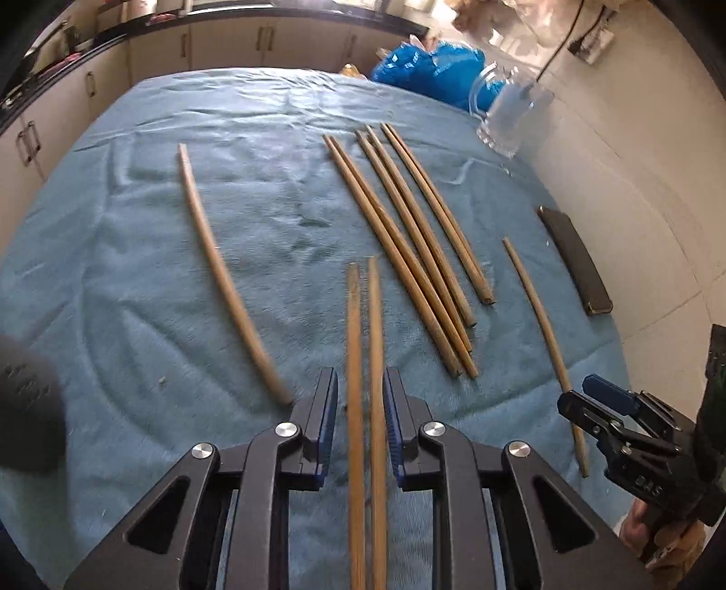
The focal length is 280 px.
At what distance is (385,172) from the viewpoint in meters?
0.231

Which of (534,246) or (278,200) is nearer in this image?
(278,200)

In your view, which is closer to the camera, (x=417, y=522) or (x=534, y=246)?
(x=417, y=522)

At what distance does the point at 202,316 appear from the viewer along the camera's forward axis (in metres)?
0.134

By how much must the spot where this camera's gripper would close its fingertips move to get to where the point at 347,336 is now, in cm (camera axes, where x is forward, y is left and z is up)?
(2.4, 0.7, 1.6)

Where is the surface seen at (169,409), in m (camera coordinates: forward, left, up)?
(0.108, 0.095, -0.053)

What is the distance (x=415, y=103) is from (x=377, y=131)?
176 millimetres

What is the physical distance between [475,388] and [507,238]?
0.539 feet

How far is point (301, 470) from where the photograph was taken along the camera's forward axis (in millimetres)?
66

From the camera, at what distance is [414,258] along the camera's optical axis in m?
0.190

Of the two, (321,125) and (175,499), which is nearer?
(175,499)

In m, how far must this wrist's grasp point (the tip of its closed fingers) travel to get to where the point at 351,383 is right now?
0.014

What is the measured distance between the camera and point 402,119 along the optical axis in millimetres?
314

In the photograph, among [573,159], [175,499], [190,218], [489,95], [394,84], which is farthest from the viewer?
[394,84]

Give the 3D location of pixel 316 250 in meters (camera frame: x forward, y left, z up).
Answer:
(0.176, 0.028, 0.034)

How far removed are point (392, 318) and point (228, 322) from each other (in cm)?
9.6

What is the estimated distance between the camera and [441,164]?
278 mm

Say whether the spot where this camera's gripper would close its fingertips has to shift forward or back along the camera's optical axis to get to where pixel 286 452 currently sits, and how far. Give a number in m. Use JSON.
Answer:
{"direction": "back", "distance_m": 0.060}

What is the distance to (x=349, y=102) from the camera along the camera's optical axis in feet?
0.986

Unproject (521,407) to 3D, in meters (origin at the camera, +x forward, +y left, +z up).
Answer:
(0.165, -0.114, -0.074)

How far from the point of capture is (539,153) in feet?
1.547

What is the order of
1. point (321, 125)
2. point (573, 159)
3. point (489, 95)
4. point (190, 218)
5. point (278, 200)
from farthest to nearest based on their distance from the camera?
point (489, 95) > point (573, 159) > point (321, 125) > point (278, 200) > point (190, 218)

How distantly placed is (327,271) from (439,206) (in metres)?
0.124

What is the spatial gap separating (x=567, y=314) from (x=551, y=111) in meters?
0.522

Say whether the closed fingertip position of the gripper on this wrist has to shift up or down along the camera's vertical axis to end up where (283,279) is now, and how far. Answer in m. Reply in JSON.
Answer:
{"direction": "up", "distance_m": 0.049}

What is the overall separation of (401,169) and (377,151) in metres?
0.031

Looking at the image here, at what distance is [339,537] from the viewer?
0.333ft
